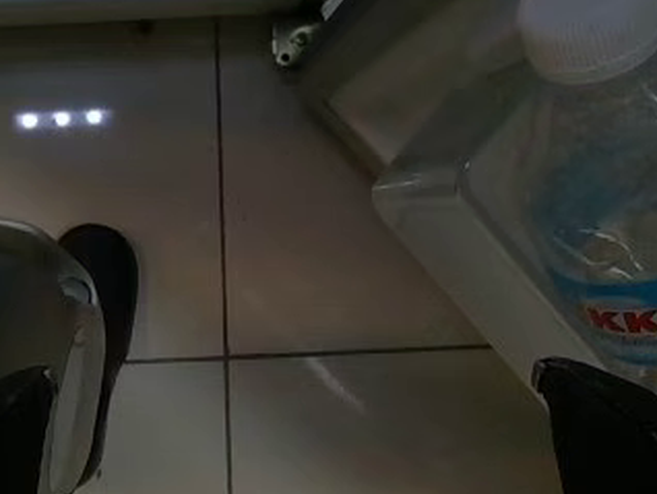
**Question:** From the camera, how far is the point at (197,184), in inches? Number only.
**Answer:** 23.8

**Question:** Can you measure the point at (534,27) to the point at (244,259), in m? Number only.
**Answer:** 0.436

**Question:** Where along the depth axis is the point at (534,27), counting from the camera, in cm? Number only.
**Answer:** 19.4

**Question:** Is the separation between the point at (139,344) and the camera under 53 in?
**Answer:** yep

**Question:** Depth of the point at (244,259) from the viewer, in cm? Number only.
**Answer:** 61.2

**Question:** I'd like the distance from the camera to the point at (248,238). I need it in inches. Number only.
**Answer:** 24.1

